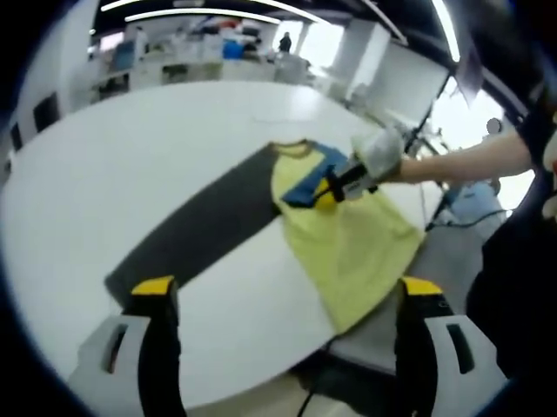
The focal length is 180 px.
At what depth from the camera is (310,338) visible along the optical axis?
0.20 m

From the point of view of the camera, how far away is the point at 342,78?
11.681 feet

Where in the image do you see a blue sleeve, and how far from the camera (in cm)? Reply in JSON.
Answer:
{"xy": [306, 181], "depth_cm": 40.3}

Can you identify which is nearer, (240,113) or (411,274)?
(411,274)

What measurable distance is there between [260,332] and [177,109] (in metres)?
0.68

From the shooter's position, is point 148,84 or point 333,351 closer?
point 333,351

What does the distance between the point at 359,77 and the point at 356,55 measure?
596mm

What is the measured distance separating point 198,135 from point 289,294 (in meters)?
0.43

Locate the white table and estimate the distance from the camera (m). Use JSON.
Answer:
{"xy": [130, 156], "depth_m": 0.310}

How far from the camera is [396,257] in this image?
32.8 cm

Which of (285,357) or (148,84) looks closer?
(285,357)

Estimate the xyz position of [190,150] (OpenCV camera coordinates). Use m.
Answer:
(-0.223, -0.121, 0.376)

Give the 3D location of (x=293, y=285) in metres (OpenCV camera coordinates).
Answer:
(0.011, 0.118, 0.247)

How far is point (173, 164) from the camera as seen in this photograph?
33.4 centimetres

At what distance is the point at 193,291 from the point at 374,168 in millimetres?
310

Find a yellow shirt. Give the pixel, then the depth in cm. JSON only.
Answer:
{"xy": [352, 252], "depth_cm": 30.9}

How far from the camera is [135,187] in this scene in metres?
0.27

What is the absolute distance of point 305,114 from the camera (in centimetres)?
73.7

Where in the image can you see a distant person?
[285,41]

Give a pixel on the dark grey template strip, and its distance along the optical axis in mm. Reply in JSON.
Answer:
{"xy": [200, 221], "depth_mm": 270}

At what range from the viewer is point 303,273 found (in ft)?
0.87

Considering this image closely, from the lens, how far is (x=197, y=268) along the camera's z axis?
0.22 metres
